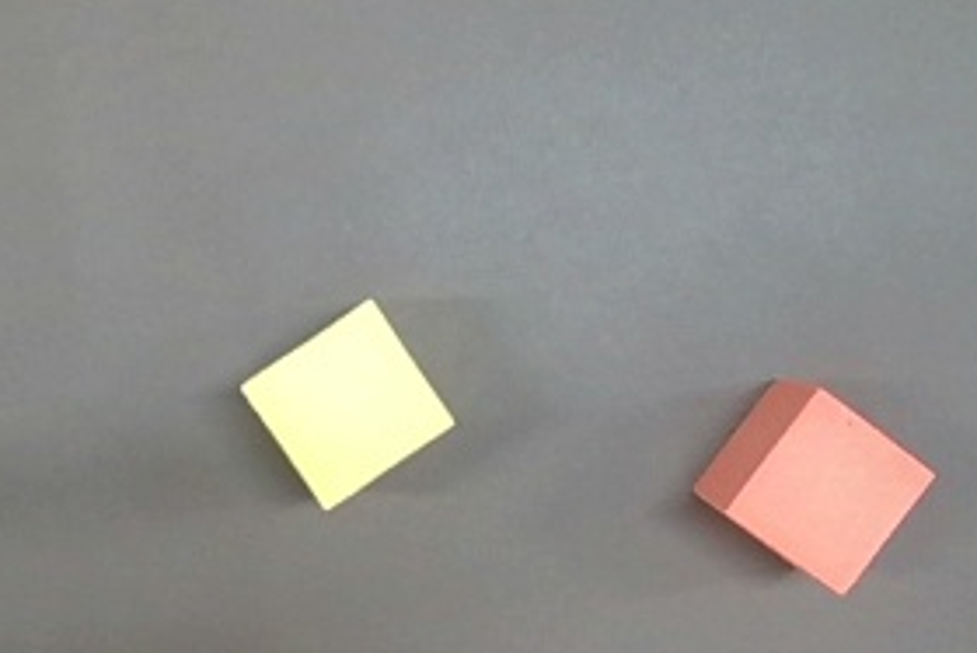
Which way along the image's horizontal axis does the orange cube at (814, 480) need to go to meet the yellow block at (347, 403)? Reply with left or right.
Left.
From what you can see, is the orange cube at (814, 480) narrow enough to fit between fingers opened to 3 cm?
No.
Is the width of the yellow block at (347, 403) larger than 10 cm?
No.
